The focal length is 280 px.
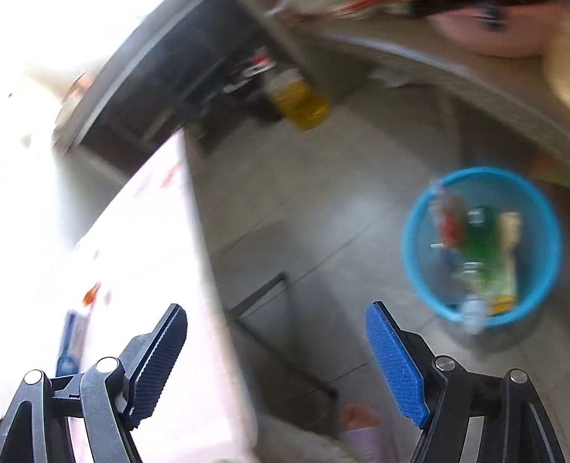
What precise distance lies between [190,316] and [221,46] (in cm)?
141.0

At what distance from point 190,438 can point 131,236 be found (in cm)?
36.8

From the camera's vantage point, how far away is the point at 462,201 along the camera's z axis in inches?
16.02

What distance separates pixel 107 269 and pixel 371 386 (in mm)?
604

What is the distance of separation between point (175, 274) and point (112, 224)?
41.9 cm

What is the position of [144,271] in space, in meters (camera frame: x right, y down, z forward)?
(-0.189, 0.053, 0.341)

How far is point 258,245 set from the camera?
93.8cm

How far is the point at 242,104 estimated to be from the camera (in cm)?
114.2

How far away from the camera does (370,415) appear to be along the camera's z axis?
0.47 m

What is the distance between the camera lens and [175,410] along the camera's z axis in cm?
19.2

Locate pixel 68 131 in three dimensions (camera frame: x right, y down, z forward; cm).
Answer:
(-98.2, -46.3, 93.0)

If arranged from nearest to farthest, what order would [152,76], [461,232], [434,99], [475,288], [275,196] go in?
[475,288], [461,232], [434,99], [275,196], [152,76]

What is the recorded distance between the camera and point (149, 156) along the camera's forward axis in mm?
1572

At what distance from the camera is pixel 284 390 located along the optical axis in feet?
2.06

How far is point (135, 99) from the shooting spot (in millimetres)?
1322

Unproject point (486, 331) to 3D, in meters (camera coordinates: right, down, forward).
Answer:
(0.410, 0.198, 0.432)

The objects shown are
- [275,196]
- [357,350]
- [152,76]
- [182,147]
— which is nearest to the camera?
[182,147]

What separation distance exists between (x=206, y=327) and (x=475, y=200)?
45.6cm

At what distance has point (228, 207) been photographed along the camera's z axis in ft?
3.78

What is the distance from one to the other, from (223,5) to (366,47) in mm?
994

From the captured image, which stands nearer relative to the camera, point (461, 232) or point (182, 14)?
point (461, 232)

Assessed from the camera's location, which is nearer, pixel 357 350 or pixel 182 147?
pixel 182 147

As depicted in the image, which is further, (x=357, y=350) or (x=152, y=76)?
(x=152, y=76)
